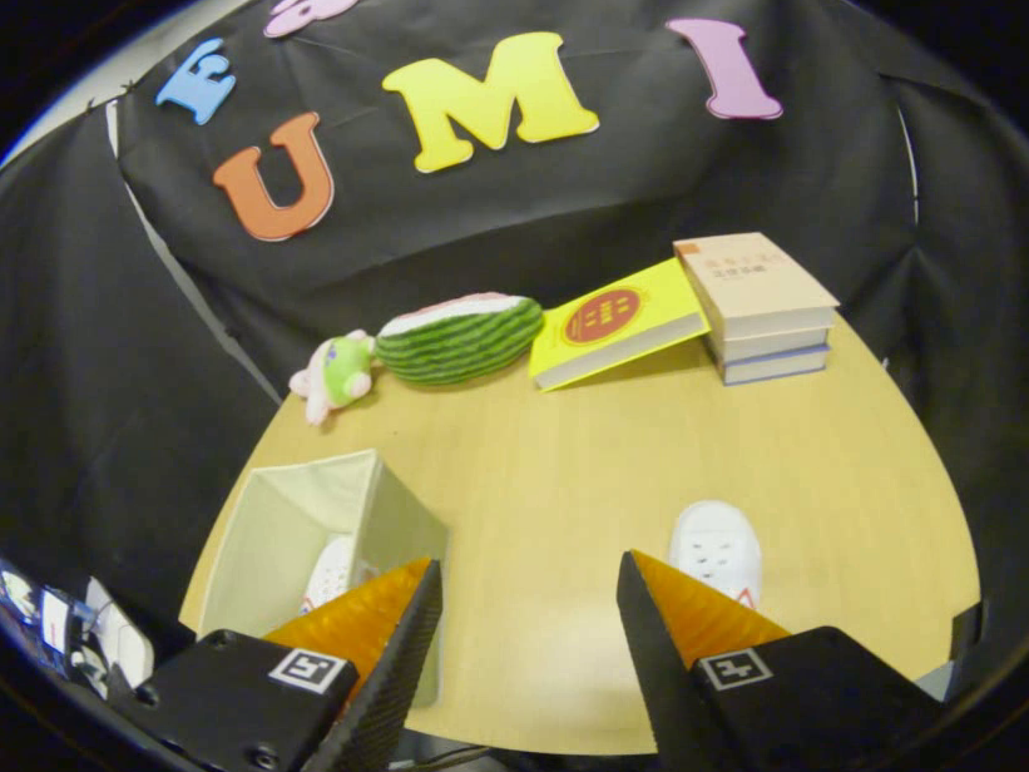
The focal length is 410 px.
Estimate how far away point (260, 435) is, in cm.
98.9
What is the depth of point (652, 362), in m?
0.586
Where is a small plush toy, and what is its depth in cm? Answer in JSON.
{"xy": [332, 382], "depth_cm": 65.5}
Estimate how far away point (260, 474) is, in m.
0.368
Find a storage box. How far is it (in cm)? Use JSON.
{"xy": [337, 495], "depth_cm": 38.7}
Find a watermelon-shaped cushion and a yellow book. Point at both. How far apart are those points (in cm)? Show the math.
Watermelon-shaped cushion: at (465, 336), depth ~ 59.4 cm
Yellow book: at (638, 313), depth ~ 54.3 cm
Gap across the image ~ 25.1 cm
Depth gap = 59.4 - 54.3 = 5.1 cm
Total distance = sqrt(gap across the image**2 + depth gap**2) = sqrt(25.1**2 + 5.1**2) = 25.6 cm
